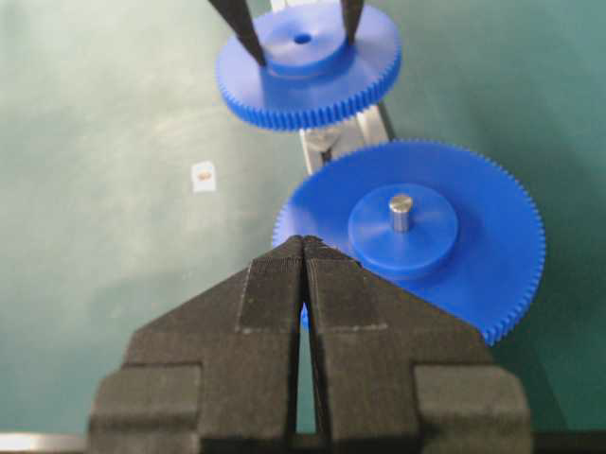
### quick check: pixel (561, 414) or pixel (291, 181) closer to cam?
Pixel (561, 414) is closer.

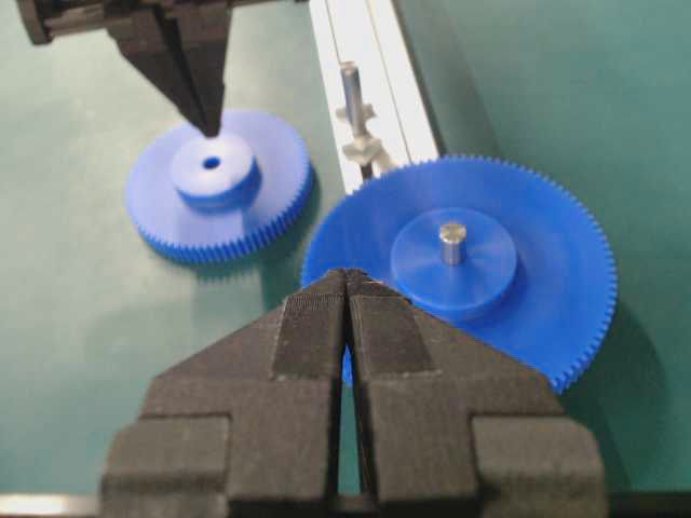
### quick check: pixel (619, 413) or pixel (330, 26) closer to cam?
Pixel (619, 413) is closer.

